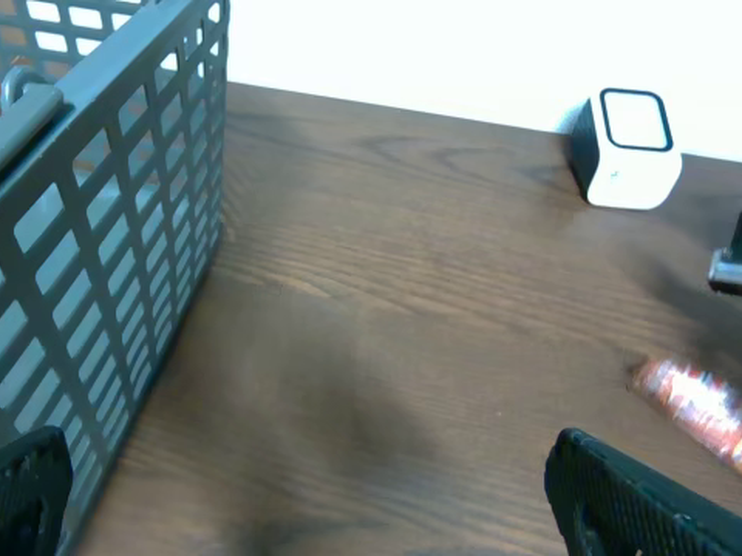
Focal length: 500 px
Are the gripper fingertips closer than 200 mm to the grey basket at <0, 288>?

yes

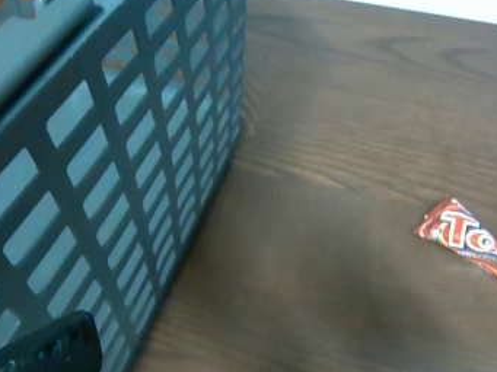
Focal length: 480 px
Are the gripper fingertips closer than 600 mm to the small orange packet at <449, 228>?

yes

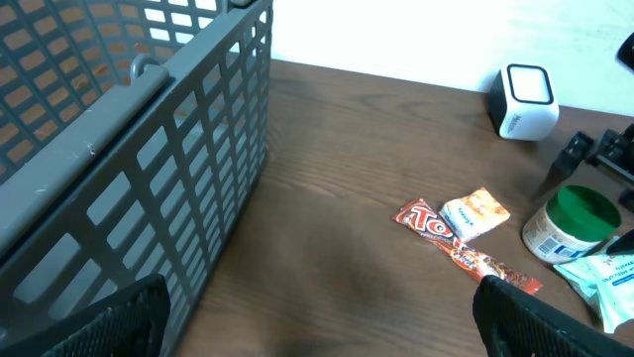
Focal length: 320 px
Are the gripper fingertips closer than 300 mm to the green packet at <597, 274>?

no

